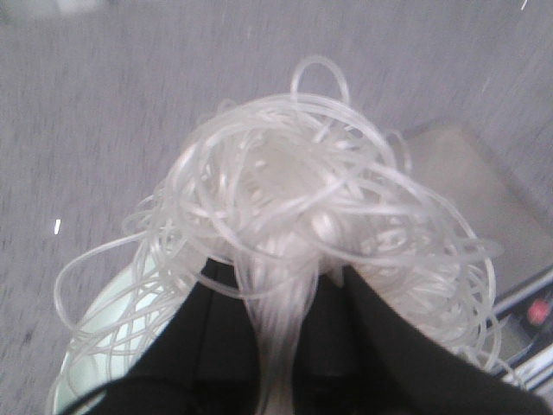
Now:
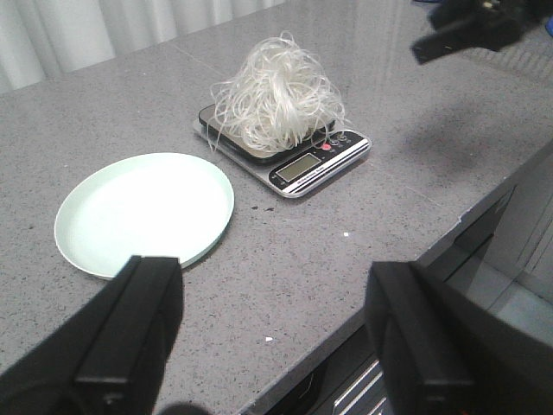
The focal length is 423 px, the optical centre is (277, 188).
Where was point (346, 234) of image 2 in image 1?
out of view
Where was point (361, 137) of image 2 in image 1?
out of view
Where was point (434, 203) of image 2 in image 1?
out of view
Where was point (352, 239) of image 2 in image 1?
out of view
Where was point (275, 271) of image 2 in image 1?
out of view
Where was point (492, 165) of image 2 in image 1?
out of view
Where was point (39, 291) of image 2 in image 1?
out of view
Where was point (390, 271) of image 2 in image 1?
on the gripper
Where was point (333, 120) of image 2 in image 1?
out of view
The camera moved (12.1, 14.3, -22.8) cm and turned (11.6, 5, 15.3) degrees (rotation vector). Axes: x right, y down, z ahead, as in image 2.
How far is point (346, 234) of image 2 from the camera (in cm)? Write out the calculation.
Match in image 1: out of view, so can't triangulate
Depth ~ 43.7 cm
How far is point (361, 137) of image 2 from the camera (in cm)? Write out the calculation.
Match in image 1: out of view, so can't triangulate
Depth ~ 52.8 cm
